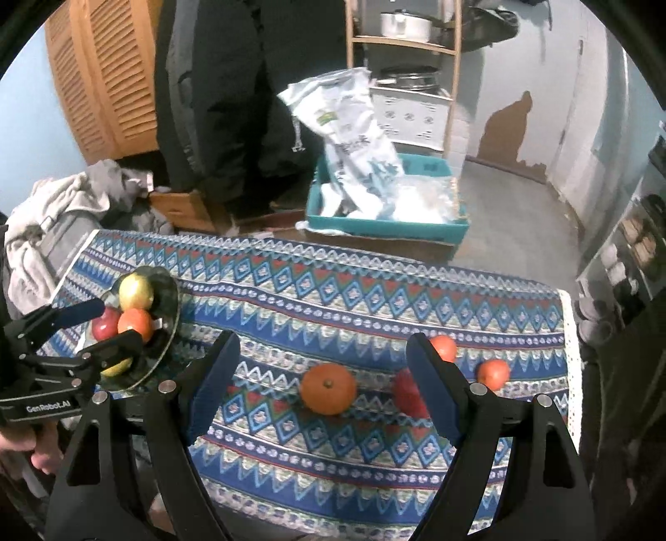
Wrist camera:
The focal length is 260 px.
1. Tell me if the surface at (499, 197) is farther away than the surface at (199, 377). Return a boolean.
True
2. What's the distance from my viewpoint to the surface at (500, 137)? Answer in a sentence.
It's about 1118 mm away.
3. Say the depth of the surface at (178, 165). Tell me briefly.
Roughly 613 mm from the viewpoint.
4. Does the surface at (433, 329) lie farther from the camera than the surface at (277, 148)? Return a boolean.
False
